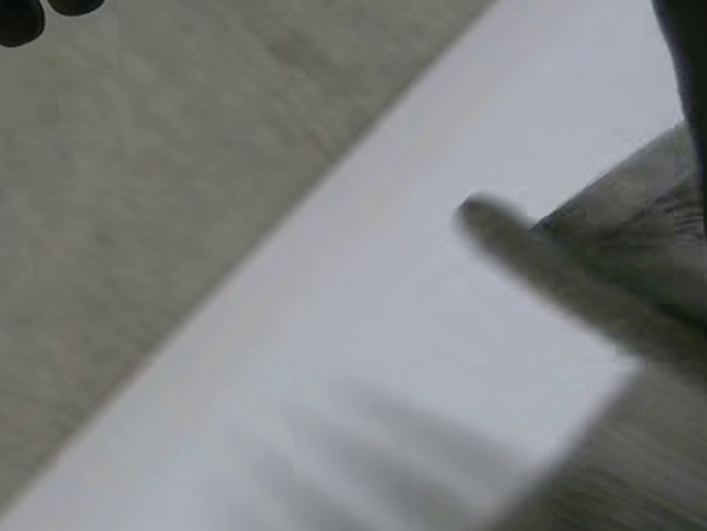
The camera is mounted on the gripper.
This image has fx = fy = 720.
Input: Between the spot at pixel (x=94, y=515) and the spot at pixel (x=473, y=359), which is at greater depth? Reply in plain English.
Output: Checking the spot at pixel (x=94, y=515) against the spot at pixel (x=473, y=359), the farther from the camera turns out to be the spot at pixel (x=94, y=515).
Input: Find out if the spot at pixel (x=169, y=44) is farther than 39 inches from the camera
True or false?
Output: false
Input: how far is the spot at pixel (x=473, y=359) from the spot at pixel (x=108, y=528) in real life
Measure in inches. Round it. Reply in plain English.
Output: The straight-line distance between the spot at pixel (x=108, y=528) and the spot at pixel (x=473, y=359) is 10 inches.
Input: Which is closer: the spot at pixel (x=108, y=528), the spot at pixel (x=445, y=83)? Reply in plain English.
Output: Comparing the spot at pixel (x=108, y=528) and the spot at pixel (x=445, y=83), the smaller distance from the camera belongs to the spot at pixel (x=108, y=528).
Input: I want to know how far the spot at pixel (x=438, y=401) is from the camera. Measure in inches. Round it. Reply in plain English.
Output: The scene depth at the spot at pixel (x=438, y=401) is 13 inches.
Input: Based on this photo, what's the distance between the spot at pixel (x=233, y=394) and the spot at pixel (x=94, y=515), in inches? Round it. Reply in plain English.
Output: Going straight from the spot at pixel (x=233, y=394) to the spot at pixel (x=94, y=515) covers 5 inches.
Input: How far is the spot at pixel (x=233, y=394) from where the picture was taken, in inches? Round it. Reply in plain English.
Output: Measured from the camera, the spot at pixel (x=233, y=394) is 18 inches away.
